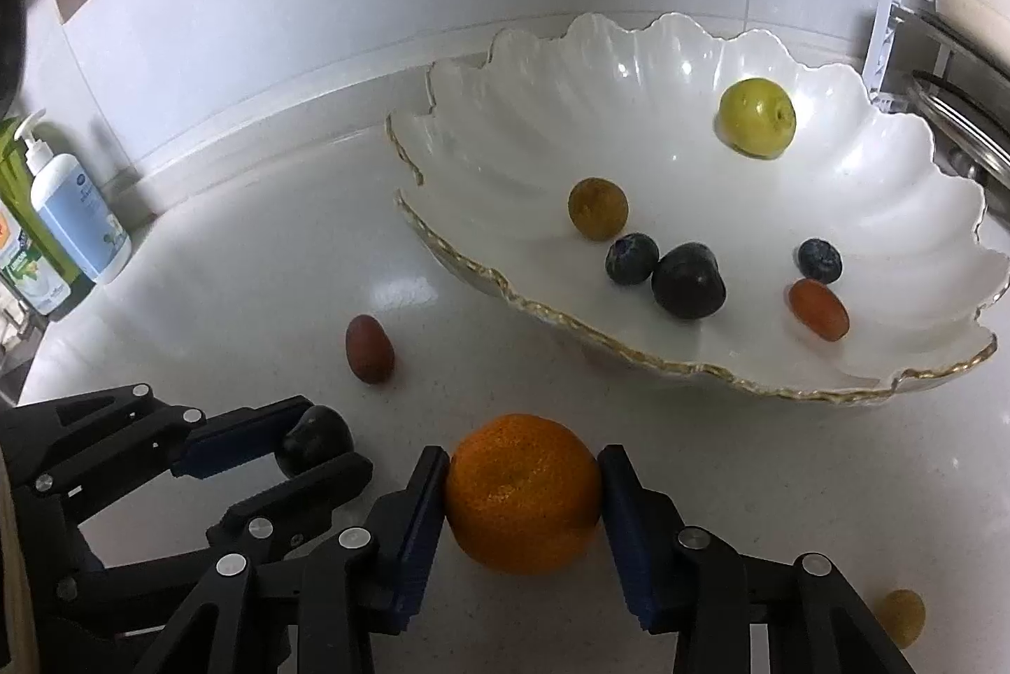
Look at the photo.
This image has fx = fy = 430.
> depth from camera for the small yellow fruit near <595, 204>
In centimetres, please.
Approx. 17.2 centimetres.
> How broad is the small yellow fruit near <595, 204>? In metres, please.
Approx. 0.026 metres.
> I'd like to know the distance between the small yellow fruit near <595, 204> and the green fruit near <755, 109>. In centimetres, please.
Approx. 12.6 centimetres.
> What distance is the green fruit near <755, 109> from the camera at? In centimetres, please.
Approx. 19.2 centimetres.
